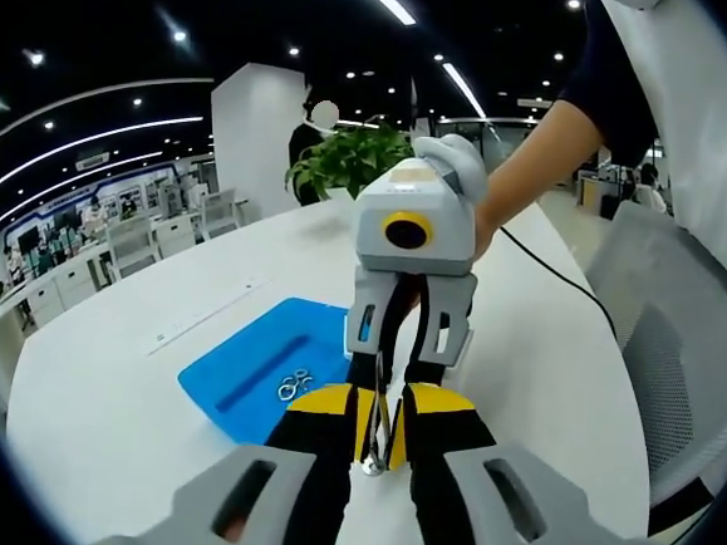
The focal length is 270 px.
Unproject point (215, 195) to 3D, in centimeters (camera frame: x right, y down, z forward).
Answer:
(-159.2, -80.7, 242.7)

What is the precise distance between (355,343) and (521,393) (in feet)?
0.534

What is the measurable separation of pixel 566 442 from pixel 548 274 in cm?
34.5

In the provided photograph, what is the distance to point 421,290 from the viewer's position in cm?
18.5

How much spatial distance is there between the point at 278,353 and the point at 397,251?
0.200 meters

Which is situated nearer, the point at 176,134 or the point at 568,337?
the point at 568,337

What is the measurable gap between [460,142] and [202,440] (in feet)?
1.019

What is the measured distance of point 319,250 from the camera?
2.093ft

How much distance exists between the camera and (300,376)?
24.8 cm

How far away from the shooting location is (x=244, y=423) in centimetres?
19.2

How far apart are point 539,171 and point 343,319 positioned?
0.249 m

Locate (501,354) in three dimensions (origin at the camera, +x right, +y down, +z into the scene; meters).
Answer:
(0.145, 0.089, 0.244)

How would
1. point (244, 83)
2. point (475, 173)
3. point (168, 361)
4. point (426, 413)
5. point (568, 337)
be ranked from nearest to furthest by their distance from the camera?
point (426, 413) < point (475, 173) < point (568, 337) < point (168, 361) < point (244, 83)

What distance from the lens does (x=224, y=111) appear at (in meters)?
2.839

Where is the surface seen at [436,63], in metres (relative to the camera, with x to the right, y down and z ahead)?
(1.134, -3.403, 3.197)

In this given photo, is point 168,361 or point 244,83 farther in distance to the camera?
point 244,83

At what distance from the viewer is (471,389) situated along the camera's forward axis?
21.1 centimetres

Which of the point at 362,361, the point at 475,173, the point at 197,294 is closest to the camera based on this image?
the point at 475,173

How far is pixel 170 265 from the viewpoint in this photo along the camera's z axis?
0.689m

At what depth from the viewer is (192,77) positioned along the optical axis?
2418 mm

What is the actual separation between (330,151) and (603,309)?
0.765 m

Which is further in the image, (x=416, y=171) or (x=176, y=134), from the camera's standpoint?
(x=176, y=134)

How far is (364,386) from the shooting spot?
0.152m
